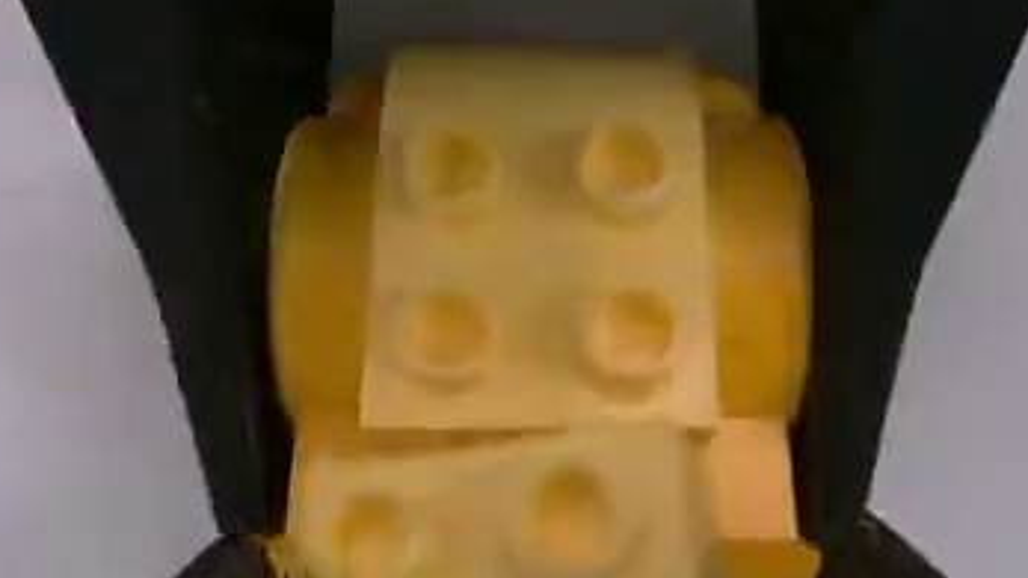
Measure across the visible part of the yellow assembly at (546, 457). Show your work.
Real size ~ 4.2 cm
Edges: (294, 457), (789, 457)
Size in pixels = 789 - 294 = 495 px
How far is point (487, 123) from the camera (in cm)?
10.6
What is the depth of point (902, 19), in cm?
9.9
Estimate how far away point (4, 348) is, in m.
0.145
